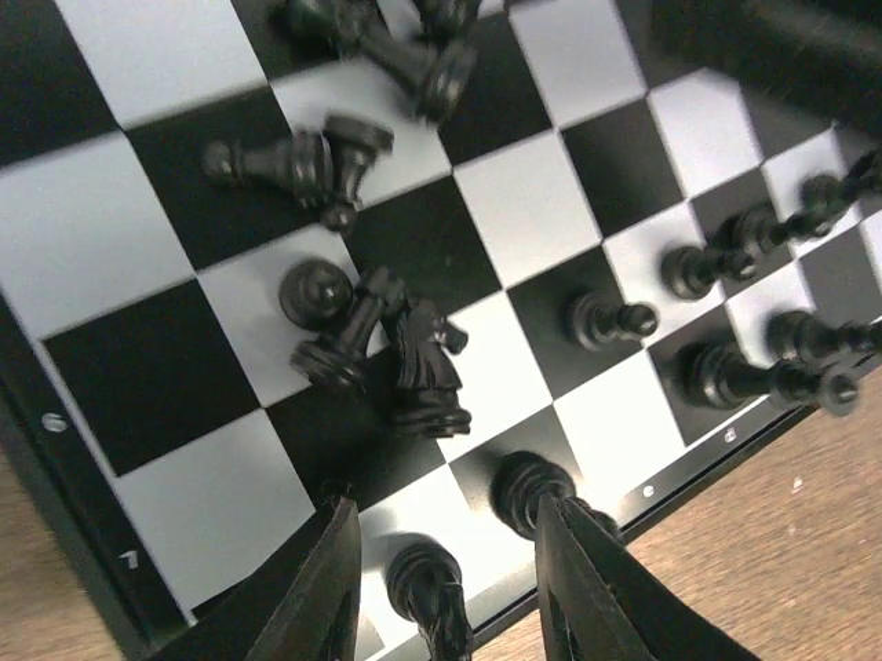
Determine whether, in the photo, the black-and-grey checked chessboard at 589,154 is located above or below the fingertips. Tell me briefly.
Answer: In the photo, the black-and-grey checked chessboard at 589,154 is above the fingertips.
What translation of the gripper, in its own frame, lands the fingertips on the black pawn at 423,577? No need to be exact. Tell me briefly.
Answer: Approximately 0 inches left, 1 inch down and 1 inch forward.
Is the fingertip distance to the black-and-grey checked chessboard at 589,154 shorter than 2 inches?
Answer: No
